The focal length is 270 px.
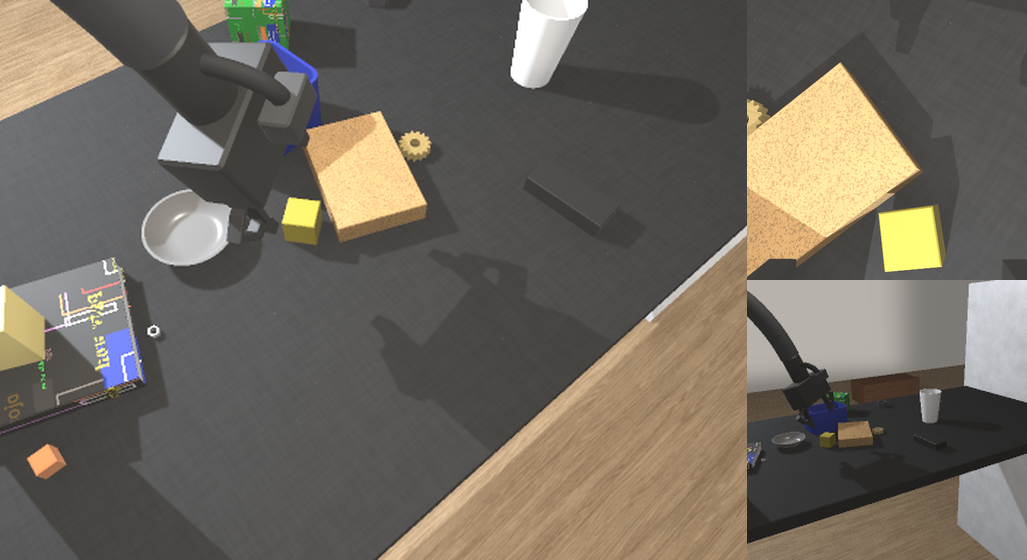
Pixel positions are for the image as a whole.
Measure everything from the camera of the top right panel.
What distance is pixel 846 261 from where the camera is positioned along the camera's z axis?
193mm

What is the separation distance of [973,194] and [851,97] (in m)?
0.104

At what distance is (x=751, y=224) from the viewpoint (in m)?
0.191

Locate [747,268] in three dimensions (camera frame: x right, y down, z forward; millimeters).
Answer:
(-91, 84, 185)

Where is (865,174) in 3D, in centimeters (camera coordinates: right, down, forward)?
(-1.4, 2.2, 17.5)

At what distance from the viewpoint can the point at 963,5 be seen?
206 millimetres

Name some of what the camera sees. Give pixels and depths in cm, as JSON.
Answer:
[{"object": "cube", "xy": [912, 238], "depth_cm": 15.3}, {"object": "box", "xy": [805, 174], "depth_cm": 18.7}]

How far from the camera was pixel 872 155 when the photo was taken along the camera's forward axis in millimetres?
177

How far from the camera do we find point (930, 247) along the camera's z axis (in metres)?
0.149

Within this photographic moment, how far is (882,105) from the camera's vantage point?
209mm

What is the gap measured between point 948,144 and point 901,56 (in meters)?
0.078

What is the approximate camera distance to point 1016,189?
17.1 cm

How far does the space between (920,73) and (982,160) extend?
7.9 centimetres

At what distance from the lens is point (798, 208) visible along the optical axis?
0.603 ft
